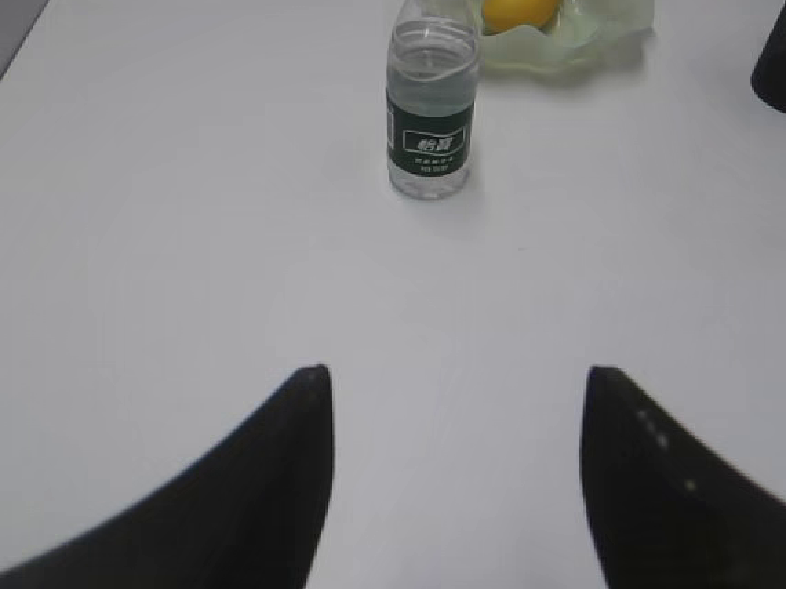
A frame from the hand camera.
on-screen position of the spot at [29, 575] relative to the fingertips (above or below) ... below
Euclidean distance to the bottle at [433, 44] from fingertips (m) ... 0.310
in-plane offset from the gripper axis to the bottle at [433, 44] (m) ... 0.009 to the left, 0.037 up
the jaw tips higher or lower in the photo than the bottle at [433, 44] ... lower
